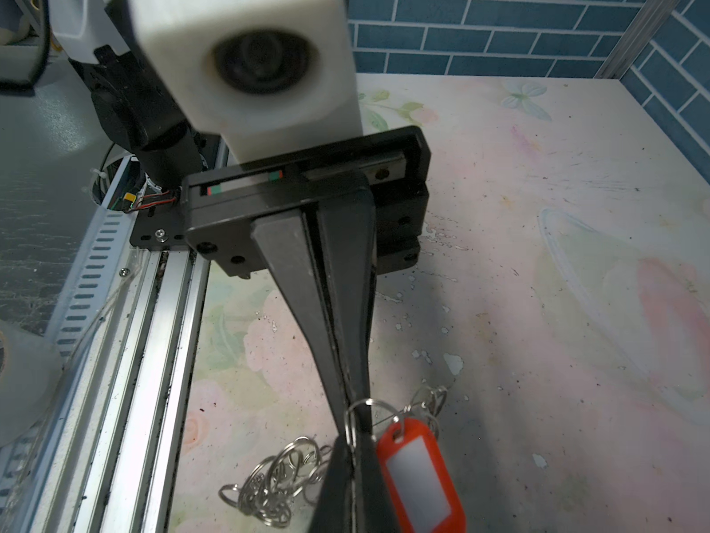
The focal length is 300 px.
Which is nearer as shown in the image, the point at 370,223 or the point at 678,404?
the point at 370,223

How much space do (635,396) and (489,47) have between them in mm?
584

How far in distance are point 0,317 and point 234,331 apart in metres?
0.22

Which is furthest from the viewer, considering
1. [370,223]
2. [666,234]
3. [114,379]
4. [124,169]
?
[666,234]

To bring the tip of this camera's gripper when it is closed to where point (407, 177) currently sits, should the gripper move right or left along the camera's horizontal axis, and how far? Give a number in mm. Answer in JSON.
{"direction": "right", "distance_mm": 25}

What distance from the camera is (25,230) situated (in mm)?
328

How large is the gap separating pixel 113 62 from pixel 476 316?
0.39 m

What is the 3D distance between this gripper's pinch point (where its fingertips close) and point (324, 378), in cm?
2.2

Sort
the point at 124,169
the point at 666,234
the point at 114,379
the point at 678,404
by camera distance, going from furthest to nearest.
the point at 666,234
the point at 124,169
the point at 678,404
the point at 114,379

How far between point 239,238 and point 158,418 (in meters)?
0.23

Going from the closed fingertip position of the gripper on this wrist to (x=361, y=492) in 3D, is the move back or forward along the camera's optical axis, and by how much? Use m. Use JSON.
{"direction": "back", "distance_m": 0.024}

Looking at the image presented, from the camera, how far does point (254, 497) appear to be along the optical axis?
0.23m

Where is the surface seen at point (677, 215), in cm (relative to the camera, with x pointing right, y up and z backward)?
(44.6, 6.7, -42.7)

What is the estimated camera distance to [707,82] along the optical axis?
1.638 ft

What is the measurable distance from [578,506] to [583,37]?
2.390ft

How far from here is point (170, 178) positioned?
1.095 ft

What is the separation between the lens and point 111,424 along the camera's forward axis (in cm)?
24.5

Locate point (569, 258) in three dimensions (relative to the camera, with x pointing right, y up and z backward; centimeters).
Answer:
(26.0, 0.9, -37.2)

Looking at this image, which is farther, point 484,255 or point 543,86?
point 543,86

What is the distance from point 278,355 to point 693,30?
80.2cm

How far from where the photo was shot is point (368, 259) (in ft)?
0.34

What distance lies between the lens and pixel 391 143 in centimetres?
11.8

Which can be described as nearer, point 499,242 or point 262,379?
point 262,379

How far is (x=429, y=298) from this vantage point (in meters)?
0.33

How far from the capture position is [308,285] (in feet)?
0.33

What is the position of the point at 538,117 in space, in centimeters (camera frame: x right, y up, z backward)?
(30.3, 23.0, -51.4)

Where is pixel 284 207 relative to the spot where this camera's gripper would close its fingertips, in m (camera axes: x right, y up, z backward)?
(-0.023, 0.074, -0.016)
